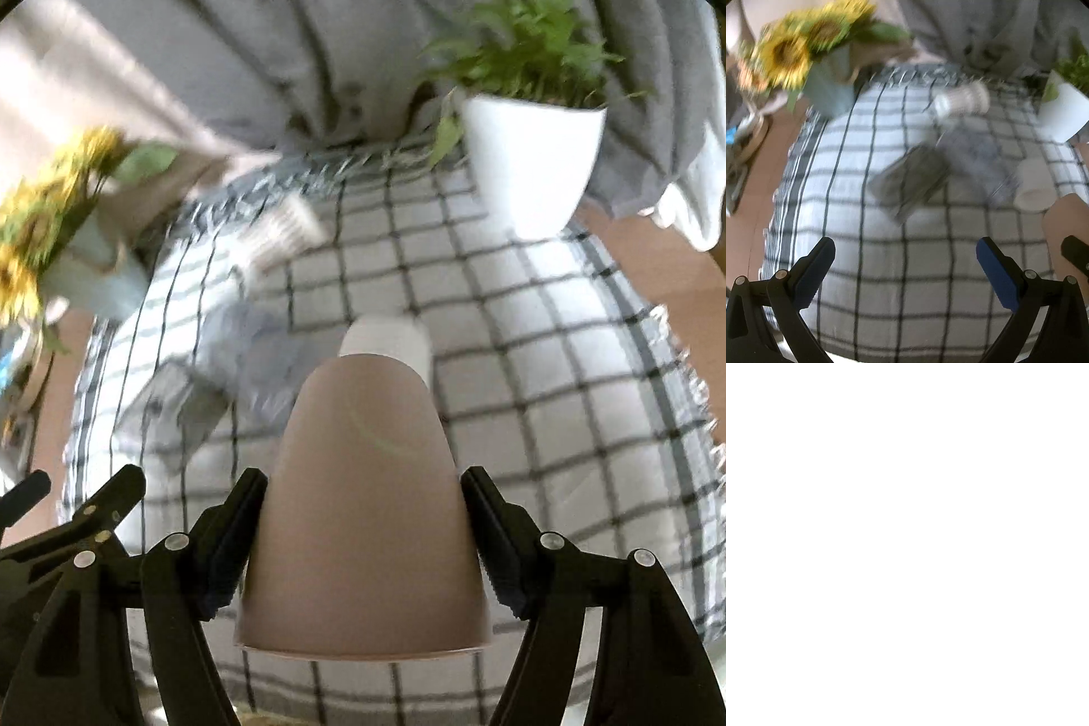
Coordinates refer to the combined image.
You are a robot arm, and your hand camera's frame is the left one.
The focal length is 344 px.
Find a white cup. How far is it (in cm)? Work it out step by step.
Pixel: (387, 340)
Endpoints: (350, 326), (431, 361)
Apparent size = √((431 - 350)² + (361 - 326)²) = 88 px
True size ≈ 6.2 cm
Depth = focal length · true size / apparent size = 344 · 6.2 / 88 = 24.2 cm
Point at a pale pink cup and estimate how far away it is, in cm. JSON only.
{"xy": [364, 502], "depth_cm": 8.5}
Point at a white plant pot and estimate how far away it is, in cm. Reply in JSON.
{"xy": [532, 167], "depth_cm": 22.5}
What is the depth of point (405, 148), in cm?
38.0
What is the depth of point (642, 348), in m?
0.226
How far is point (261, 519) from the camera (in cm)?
9.4
